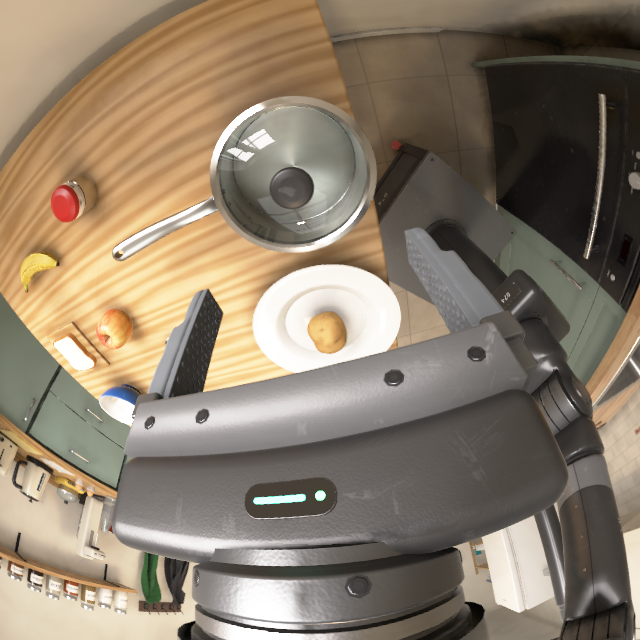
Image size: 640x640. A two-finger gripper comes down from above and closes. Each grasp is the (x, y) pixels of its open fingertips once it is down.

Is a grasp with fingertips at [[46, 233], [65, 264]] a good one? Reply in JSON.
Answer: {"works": false, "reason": "slips"}

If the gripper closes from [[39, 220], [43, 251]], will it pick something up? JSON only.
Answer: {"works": false, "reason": "finger_hits_object"}

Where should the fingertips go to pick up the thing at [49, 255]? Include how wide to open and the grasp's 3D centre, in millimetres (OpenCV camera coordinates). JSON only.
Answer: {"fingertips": [[27, 250], [42, 273]], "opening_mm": 63, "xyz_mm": [-583, -118, 368]}

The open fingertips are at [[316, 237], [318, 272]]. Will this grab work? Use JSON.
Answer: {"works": false, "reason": "finger_hits_object"}

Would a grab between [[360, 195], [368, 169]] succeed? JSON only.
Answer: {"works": false, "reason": "too_narrow"}

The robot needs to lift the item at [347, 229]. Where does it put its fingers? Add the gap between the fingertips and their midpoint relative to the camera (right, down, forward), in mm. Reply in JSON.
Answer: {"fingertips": [[350, 180], [378, 184]], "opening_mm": 34, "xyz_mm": [52, -161, 306]}

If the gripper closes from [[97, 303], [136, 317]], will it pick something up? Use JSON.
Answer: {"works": false, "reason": "misses"}

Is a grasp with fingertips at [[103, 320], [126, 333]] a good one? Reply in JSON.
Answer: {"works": false, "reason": "too_narrow"}

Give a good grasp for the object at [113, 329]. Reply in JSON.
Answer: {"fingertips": [[97, 315], [132, 340]]}

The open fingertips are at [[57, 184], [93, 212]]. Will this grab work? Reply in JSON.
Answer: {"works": true}

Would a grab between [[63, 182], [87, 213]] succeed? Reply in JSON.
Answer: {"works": true}

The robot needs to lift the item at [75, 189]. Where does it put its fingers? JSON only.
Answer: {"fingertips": [[65, 175], [83, 220]]}

